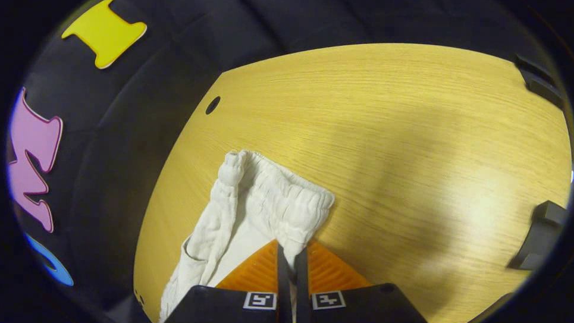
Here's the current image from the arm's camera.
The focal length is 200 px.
Q1. For my depth test, please say which of the point at (x=429, y=196) and the point at (x=310, y=119) is the farther object.
A1. the point at (x=310, y=119)

Q2. What's the distance to the point at (x=153, y=135) from the camera position in cm? A rough figure will do. Don't use digits.
A2. forty-five centimetres

Q3. Depth check: which is nearer the camera, the point at (x=158, y=131) or the point at (x=292, y=81)?
A3. the point at (x=292, y=81)

Q4. From the camera's point of view, which is nearer: the point at (x=300, y=74) or the point at (x=454, y=163)?
A4. the point at (x=454, y=163)

Q5. how far apart the point at (x=153, y=135) and the point at (x=454, y=163)
Report lengths in cm. A rough figure will do. Don't use digits.
A5. sixty-two centimetres

